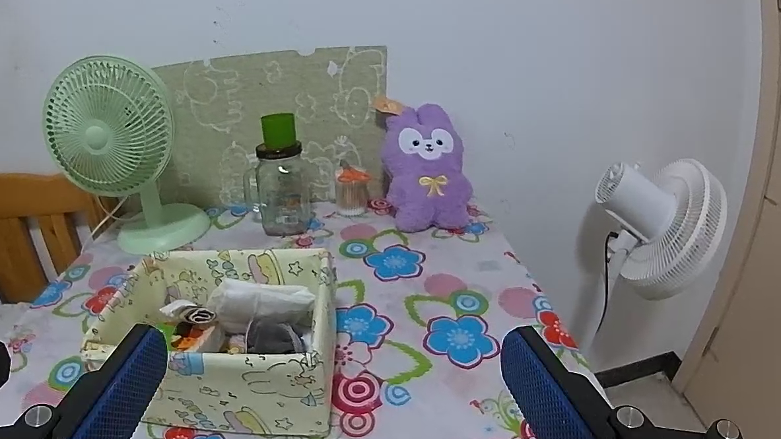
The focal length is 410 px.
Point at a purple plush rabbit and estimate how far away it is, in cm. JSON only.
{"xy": [425, 168], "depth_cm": 62.0}
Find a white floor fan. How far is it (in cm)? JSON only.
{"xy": [659, 223], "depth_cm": 57.0}
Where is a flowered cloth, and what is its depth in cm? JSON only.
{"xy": [402, 421], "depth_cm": 30.9}
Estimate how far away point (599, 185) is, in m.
0.663
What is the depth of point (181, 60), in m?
0.671
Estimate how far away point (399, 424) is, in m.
0.305
